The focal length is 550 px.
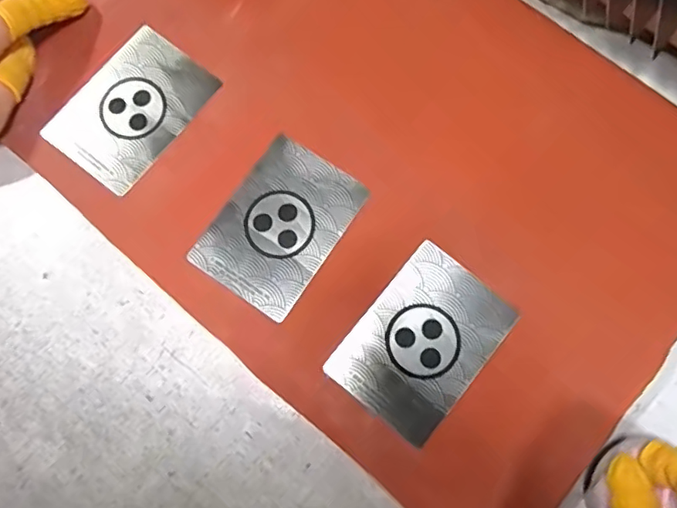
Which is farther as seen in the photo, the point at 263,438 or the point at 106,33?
the point at 106,33

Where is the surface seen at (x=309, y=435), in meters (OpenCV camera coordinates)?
(-0.015, 0.093, 0.283)

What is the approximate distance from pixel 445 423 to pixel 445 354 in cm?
3.4

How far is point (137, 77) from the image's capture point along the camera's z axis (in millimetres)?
317

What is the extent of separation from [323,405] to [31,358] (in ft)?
0.520

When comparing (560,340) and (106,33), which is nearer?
(560,340)

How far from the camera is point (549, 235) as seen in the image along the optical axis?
11.34 inches

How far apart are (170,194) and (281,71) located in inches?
3.78

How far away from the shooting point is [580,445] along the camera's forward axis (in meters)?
0.272

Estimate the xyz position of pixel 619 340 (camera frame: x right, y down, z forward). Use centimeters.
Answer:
(13.7, 4.3, 27.4)

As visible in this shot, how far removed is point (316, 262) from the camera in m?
0.295

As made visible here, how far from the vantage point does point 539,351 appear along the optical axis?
279 millimetres

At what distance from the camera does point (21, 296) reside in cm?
29.7

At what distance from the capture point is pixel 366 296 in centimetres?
29.1

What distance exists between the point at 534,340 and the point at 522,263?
0.129 feet

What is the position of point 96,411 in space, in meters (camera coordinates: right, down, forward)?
(-0.126, 0.082, 0.287)

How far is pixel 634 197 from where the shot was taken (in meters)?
0.289

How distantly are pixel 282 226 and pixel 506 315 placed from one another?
0.126m

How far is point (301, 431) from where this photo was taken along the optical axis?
11.17 inches

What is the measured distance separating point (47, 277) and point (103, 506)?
124 millimetres

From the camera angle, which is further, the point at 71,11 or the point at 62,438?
the point at 71,11
